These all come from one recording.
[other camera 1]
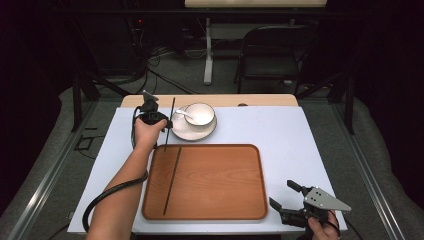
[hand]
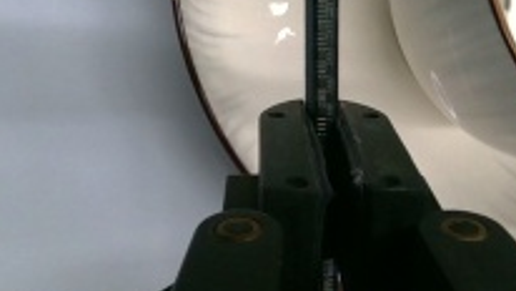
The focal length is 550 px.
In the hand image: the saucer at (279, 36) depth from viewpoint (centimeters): 17.8
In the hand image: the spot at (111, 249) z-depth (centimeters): 15.7
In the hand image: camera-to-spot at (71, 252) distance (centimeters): 15.3
